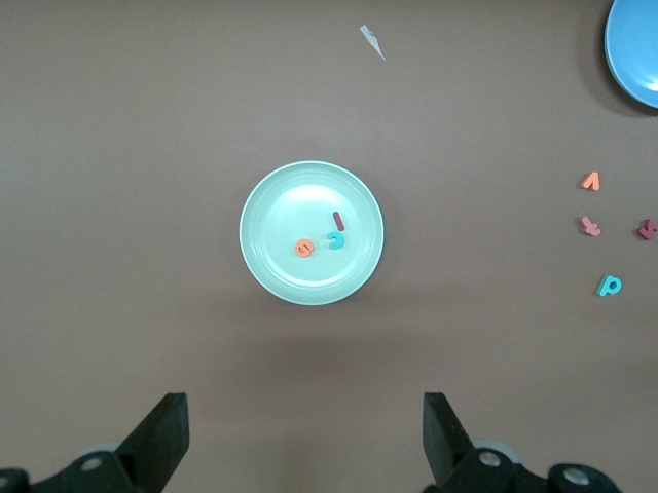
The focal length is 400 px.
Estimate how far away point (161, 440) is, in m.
0.127
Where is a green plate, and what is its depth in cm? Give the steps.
Position in the image: (298, 195)
Endpoints: (259, 182), (363, 285)
Size in pixels = sqrt((363 - 259)^2 + (285 - 182)^2) = 146 px
Physical size ≈ 19.8 cm
Depth = focal length * physical size / size in pixels = 400 * 19.8 / 146 = 54.2 cm
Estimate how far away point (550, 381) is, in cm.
58.8
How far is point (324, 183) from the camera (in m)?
0.550
